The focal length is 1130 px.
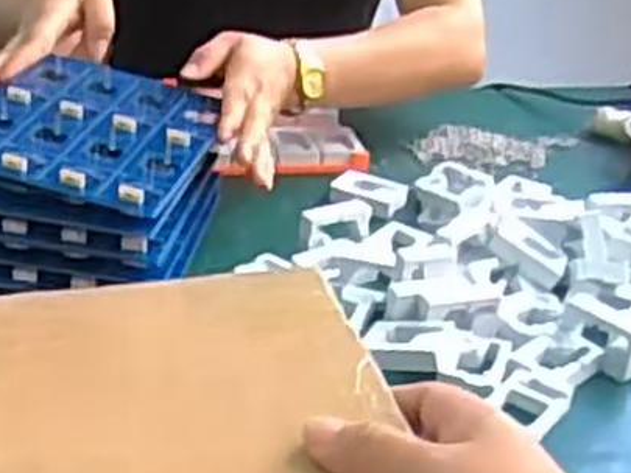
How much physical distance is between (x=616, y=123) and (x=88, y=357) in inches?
31.25

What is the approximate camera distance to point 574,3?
4.759ft

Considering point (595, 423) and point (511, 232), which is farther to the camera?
point (511, 232)

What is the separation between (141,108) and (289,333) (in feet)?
1.40

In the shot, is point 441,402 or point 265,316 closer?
point 441,402

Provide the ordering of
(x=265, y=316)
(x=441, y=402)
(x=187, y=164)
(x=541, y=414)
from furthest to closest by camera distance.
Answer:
(x=187, y=164) > (x=541, y=414) > (x=265, y=316) > (x=441, y=402)

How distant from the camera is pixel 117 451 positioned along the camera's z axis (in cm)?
38.6

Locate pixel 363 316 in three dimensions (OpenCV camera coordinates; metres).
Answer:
(0.033, 0.055, 0.773)

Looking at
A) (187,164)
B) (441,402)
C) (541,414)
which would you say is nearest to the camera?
(441,402)

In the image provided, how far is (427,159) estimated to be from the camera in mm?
1041

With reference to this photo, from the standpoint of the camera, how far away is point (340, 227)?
86.5cm

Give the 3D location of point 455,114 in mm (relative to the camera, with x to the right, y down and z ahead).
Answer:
(138, -121, 1134)

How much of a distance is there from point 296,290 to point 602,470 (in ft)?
0.98

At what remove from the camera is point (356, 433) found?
14.71 inches

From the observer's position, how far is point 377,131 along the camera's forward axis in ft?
3.58

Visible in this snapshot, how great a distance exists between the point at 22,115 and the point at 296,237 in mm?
220

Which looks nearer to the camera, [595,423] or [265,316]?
[265,316]

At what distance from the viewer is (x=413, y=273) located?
0.77 metres

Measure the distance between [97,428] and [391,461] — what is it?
0.11 m

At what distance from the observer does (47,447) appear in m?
0.39

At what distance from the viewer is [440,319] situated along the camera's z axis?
0.75 m

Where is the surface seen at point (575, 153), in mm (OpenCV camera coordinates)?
(248, -79, 1097)

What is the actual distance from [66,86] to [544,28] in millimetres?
824
